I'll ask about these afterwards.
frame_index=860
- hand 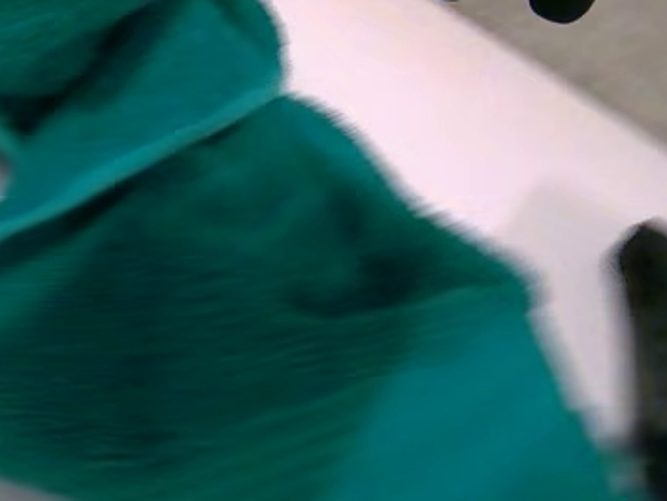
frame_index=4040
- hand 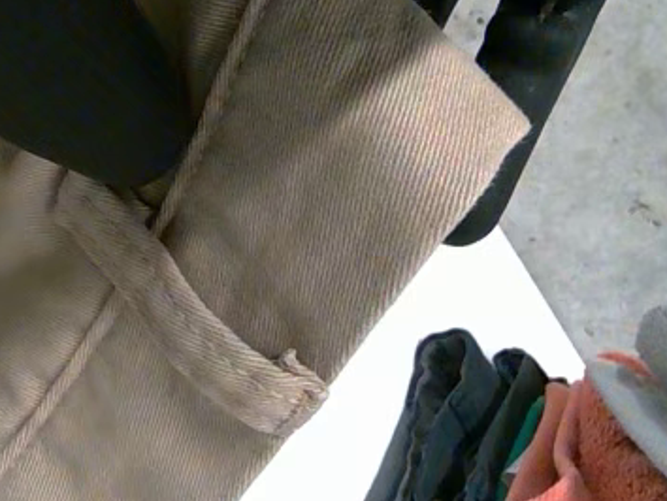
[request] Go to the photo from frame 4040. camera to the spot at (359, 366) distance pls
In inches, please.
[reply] 15
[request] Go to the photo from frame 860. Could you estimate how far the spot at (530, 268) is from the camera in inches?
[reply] 15
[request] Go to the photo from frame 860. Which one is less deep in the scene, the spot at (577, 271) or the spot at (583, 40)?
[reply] spot at (577, 271)
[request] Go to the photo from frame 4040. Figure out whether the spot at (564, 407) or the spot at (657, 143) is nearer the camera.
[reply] spot at (564, 407)
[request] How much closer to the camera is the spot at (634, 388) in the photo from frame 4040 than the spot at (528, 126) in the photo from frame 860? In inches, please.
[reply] 8
